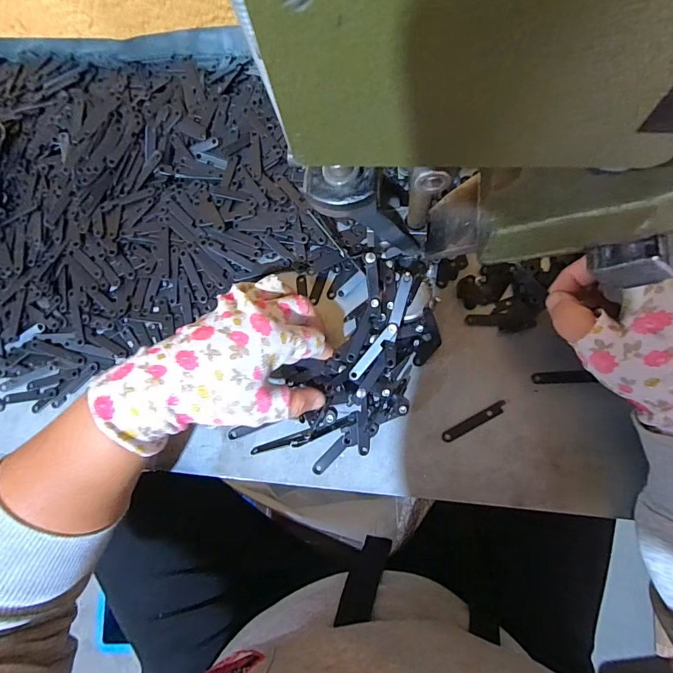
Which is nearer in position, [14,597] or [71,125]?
[14,597]

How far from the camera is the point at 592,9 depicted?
6.6 cm

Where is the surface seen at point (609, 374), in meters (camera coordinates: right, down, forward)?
(0.167, 0.023, 0.247)

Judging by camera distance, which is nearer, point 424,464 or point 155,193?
point 424,464

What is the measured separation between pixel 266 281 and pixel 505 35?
237 millimetres

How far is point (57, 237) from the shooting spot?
365mm

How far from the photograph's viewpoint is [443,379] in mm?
321

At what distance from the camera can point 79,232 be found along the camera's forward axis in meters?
0.365

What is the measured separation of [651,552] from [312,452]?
23.6cm

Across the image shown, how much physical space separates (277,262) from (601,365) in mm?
253

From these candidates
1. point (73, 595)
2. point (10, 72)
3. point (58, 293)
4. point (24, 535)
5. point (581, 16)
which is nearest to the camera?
point (581, 16)

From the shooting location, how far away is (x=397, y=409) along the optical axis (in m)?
0.314

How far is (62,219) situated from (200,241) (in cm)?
12.9

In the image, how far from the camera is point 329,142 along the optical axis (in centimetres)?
10.1

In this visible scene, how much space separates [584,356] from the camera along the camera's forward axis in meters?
0.253

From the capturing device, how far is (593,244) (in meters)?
0.134

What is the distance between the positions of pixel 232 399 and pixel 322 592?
0.269m

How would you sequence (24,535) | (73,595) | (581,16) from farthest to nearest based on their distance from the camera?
(73,595) → (24,535) → (581,16)

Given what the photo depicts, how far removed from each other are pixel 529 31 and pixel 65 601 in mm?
352

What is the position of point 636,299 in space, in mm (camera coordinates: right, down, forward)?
(177, -22, 238)

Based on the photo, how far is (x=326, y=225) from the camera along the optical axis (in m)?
0.351

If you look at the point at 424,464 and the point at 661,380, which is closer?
the point at 661,380

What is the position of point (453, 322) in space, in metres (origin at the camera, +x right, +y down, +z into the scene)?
(0.096, -0.011, 0.330)
